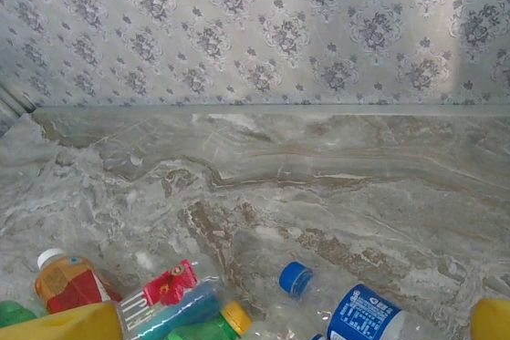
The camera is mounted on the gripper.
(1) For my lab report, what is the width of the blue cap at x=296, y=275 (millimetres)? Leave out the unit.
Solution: 29
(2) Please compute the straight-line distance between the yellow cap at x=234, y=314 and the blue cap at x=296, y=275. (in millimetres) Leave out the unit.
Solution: 66
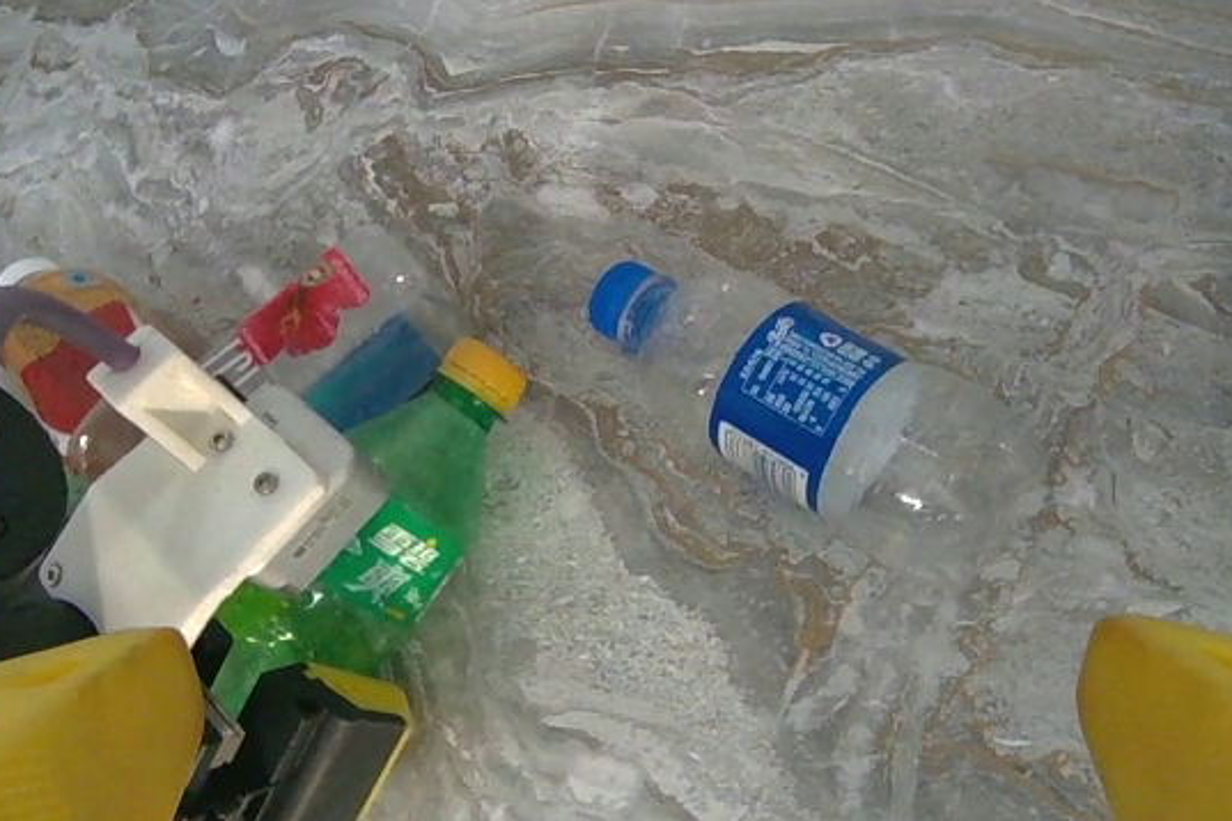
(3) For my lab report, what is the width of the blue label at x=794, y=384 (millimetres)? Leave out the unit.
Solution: 39
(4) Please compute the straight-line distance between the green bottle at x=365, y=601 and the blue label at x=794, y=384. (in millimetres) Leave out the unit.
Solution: 150
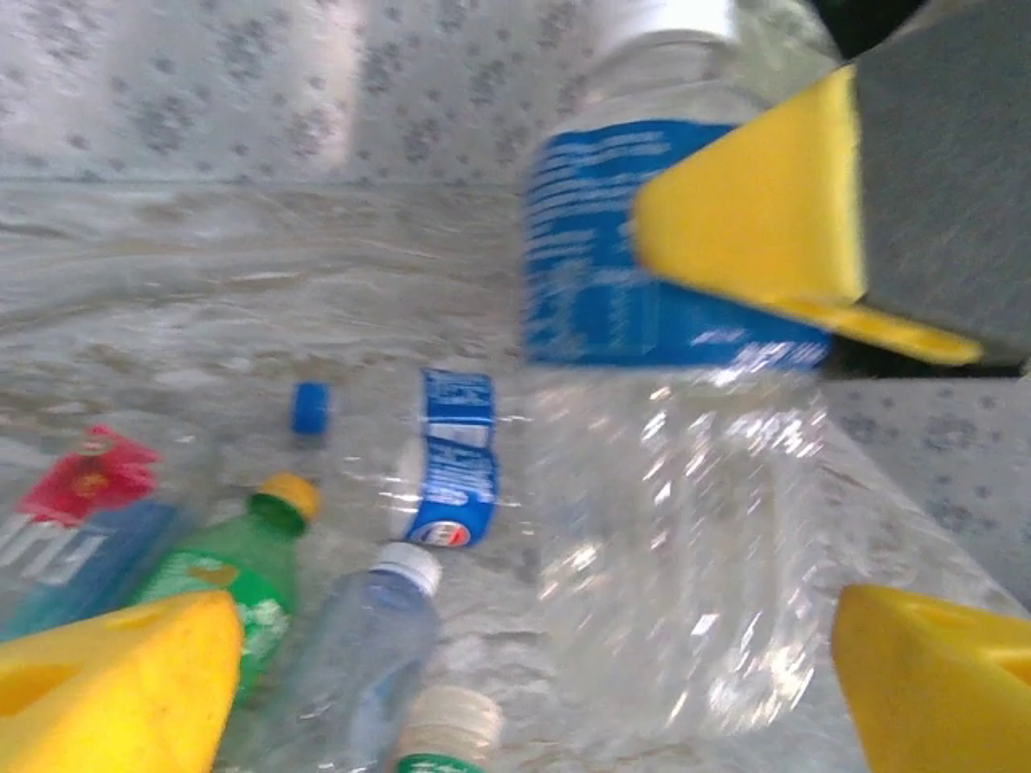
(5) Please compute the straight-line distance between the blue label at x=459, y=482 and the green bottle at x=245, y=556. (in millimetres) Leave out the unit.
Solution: 107
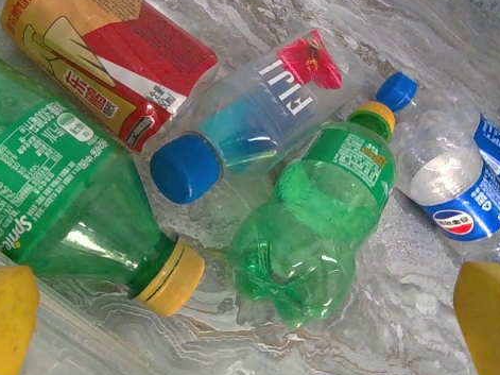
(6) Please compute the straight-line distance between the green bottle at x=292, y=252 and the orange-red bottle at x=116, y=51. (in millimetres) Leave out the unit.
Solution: 119
